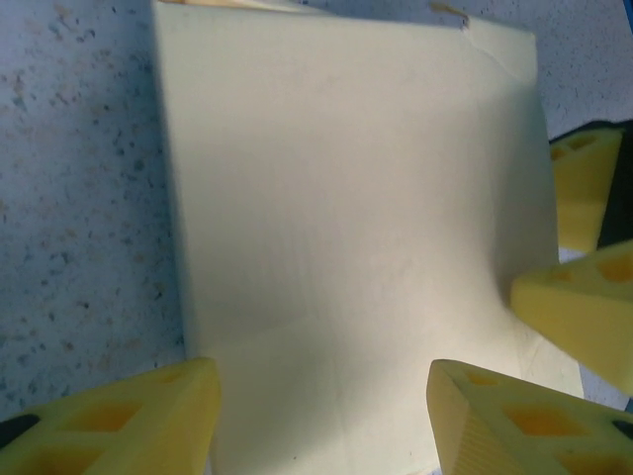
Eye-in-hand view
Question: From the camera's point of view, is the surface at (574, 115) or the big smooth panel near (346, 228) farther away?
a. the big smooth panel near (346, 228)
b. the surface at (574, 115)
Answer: b.

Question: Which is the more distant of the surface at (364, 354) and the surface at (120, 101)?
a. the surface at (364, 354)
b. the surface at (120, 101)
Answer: b.

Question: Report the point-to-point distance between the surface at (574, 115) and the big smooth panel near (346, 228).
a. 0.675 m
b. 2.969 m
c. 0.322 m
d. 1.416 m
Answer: c.

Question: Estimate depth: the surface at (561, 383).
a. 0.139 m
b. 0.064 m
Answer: a.

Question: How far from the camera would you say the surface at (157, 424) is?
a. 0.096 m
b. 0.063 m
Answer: b.

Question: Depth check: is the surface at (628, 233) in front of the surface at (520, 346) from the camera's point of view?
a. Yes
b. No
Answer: b.

